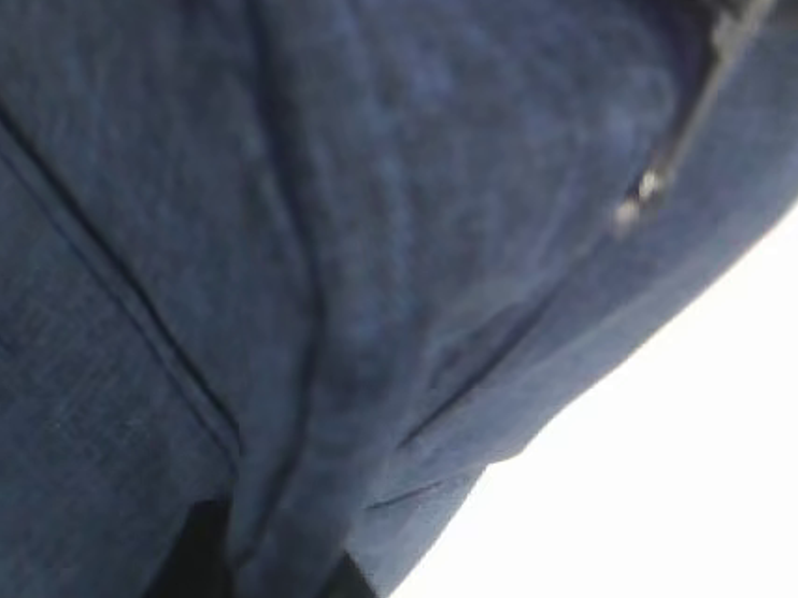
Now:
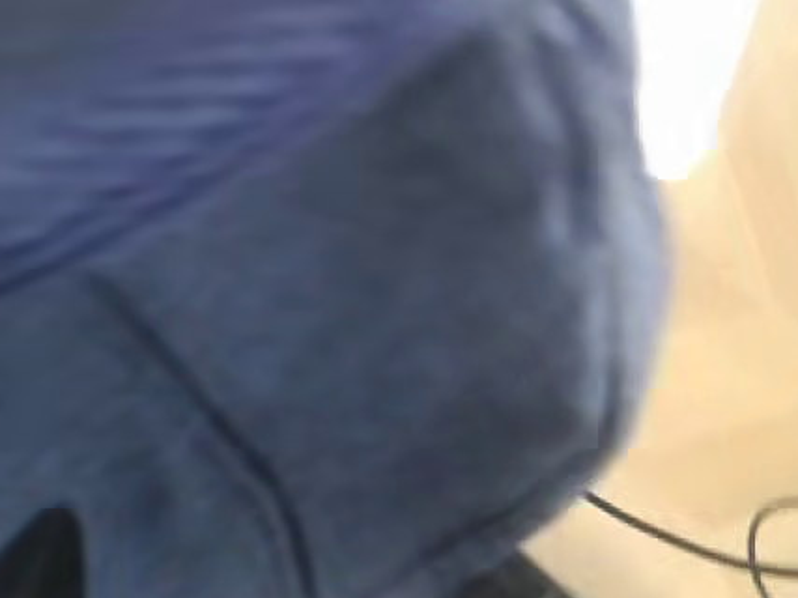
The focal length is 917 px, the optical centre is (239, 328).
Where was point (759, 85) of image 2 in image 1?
out of view
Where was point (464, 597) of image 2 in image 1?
on the gripper
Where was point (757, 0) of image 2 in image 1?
out of view
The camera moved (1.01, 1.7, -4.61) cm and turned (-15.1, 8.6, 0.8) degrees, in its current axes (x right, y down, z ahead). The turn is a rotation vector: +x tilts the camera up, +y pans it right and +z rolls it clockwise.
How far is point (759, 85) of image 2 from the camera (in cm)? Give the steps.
Same point in image 1: out of view, so can't triangulate
Estimated depth: about 45.2 cm
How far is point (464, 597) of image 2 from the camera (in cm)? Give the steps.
Same point in image 1: it moves with the camera, so can't triangulate
Estimated depth: about 10.4 cm
